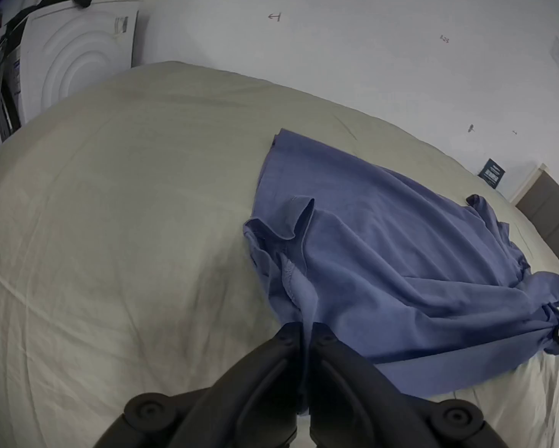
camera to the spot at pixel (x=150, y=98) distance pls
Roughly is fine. approx. 36cm
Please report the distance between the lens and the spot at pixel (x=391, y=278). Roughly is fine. approx. 17cm
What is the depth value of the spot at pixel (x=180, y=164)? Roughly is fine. approx. 23cm
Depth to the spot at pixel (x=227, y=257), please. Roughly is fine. approx. 17cm
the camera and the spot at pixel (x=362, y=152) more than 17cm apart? yep
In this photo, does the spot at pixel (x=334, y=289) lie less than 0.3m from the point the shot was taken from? yep
